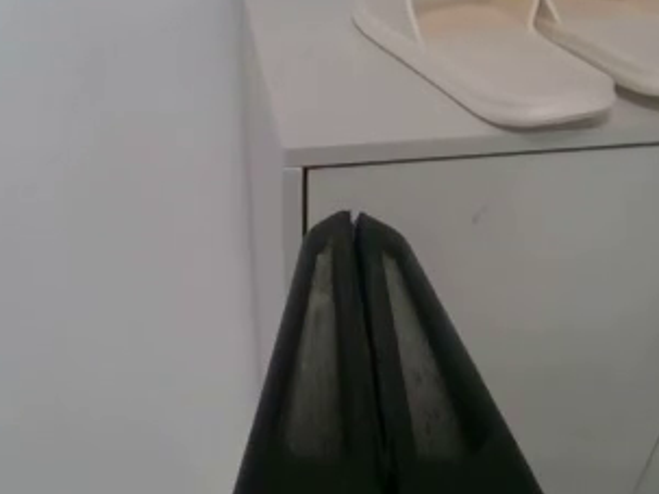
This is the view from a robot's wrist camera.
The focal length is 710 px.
Q: Tell me the distance from the viewpoint to the spot at pixel <72, 331>.
(1) 61.2 cm
(2) 29.1 cm
A: (1) 61.2 cm
Q: Tell me the distance from the viewpoint to the spot at pixel <605, 347>.
(1) 37.5 cm
(2) 56.5 cm
A: (1) 37.5 cm
Q: Tell me the distance from the viewpoint to the spot at pixel <616, 177>.
(1) 12.0 cm
(2) 31.3 cm
(3) 19.3 cm
(4) 50.5 cm
A: (2) 31.3 cm
Q: Tell me the distance from the viewpoint to the spot at pixel <125, 144>.
(1) 53.2 cm
(2) 34.8 cm
(3) 22.7 cm
A: (1) 53.2 cm
Q: Tell me the distance from the viewpoint to the spot at pixel <83, 96>.
(1) 77.8 cm
(2) 50.9 cm
A: (2) 50.9 cm
Q: Tell me the distance from the viewpoint to the spot at pixel <468, 294>.
(1) 21.4 cm
(2) 33.3 cm
(3) 8.9 cm
(4) 13.8 cm
A: (2) 33.3 cm
Q: the depth at the spot at pixel <638, 170>?
(1) 31.4 cm
(2) 48.9 cm
A: (1) 31.4 cm
